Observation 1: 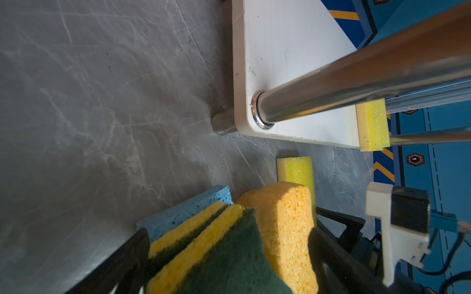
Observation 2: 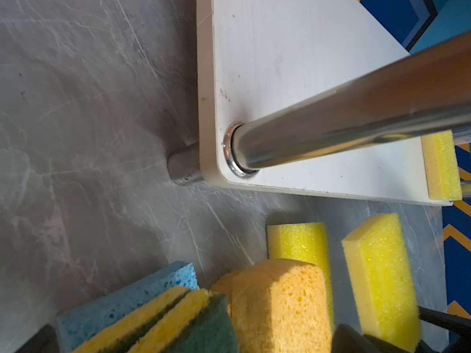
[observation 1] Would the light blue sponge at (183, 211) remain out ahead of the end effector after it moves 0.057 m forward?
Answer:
No.
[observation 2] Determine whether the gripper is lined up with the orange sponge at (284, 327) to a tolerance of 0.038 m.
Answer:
No.
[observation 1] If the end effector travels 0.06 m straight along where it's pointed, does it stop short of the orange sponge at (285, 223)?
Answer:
No.
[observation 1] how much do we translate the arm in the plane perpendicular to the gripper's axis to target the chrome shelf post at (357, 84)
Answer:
0.066 m to the right and 0.076 m up should do it.
